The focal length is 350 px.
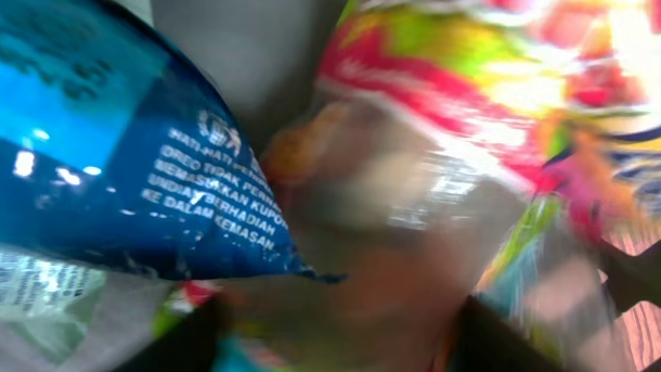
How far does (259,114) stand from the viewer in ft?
0.43

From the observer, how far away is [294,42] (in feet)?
0.42

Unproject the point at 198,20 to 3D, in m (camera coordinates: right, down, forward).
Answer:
(-0.045, -0.056, 0.120)

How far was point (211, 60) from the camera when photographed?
124mm

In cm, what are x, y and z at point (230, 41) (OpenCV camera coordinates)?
(-3.5, -5.0, 12.3)

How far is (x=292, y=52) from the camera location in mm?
128

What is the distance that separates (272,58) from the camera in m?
0.13

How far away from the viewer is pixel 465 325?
74 millimetres

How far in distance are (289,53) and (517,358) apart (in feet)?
0.37

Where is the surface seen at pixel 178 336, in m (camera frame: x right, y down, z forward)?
(-0.030, 0.029, 0.068)

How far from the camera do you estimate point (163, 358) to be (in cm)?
6.2

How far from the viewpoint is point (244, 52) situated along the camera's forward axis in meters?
0.12

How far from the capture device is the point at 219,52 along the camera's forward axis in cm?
12.4
